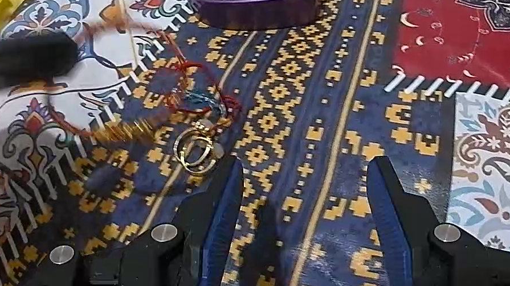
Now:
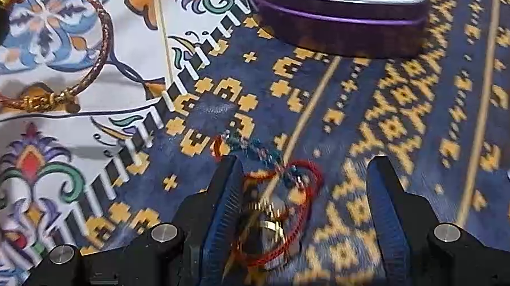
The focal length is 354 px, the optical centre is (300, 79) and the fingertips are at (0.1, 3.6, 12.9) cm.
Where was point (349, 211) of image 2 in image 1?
[260, 125]
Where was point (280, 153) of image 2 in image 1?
[212, 95]
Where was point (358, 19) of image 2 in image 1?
out of view
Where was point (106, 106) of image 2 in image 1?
[89, 84]
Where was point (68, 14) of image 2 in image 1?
[57, 26]
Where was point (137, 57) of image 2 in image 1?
[111, 52]
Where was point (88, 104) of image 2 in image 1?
[76, 84]
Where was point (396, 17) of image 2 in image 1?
out of view
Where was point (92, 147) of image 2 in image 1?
[79, 111]
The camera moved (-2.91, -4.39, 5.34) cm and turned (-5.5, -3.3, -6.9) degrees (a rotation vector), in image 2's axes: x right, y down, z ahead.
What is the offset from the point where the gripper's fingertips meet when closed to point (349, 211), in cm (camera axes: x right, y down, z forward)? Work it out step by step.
Same point in image 1: (260, 125)
Lens distortion: small
Corrected for the turn = (260, 125) rotated by (5.5, 3.3, 6.9) degrees = (278, 87)
Parallax in y = 87 - 211 = -124 px
Pixels from centre = 87 - 79 = 8 px
Depth = (focal length × move down - pixels from centre × move ahead) / parallax = (354 × (-4.39) - 8 × 5.34) / (-124) = (-1554.06 - 42.72) / (-124) = -1596.78 / (-124) = 12.9 cm
Right of the camera ≈ 1.9 cm
Down from the camera ≈ 5.1 cm
From the fingertips = (right, down, depth) - fingertips = (1.9, 5.1, 12.9) - (0.1, 3.6, 12.9) = (1.8, 1.5, 0.0) cm
If I closed now, would that point be between the fingertips? maybe
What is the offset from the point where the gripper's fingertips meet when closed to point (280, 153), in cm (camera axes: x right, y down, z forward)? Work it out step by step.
Same point in image 1: (212, 95)
Lens distortion: small
Corrected for the turn = (212, 95) rotated by (5.5, 3.3, 6.9) degrees = (234, 52)
Parallax in y = 52 - 153 = -101 px
Pixels from centre = 52 - 79 = -27 px
Depth = (focal length × move down - pixels from centre × move ahead) / parallax = (354 × (-4.39) - (-27) × 5.34) / (-101) = (-1554.06 - (-144.18)) / (-101) = -1409.88 / (-101) = 14.0 cm
Right of the camera = (x - centre x) × depth / focal length = (280 - 300) × 14.0 / 354 = -0.8 cm
Down from the camera = (y - centre y) × depth / focal length = (153 - 79) × 14.0 / 354 = 2.9 cm
From the fingertips = (right, down, depth) - fingertips = (-0.8, 2.9, 14.0) - (0.1, 3.6, 12.9) = (-0.9, -0.7, 1.1) cm
If I closed now, would that point be between the fingertips? maybe
